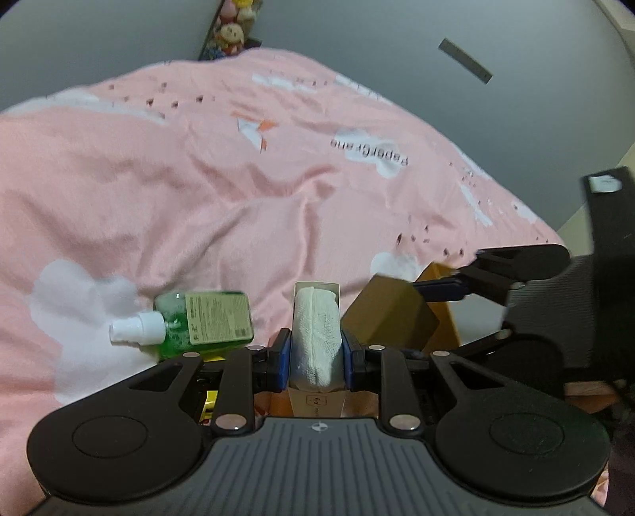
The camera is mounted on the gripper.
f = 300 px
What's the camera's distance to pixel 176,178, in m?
0.229 metres.
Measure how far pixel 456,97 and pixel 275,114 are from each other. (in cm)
177.4 centimetres.
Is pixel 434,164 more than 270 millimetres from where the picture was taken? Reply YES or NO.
YES.
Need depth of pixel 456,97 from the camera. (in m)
1.666 metres.
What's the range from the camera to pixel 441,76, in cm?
159.4 centimetres.
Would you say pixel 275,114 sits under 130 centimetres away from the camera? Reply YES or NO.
YES.
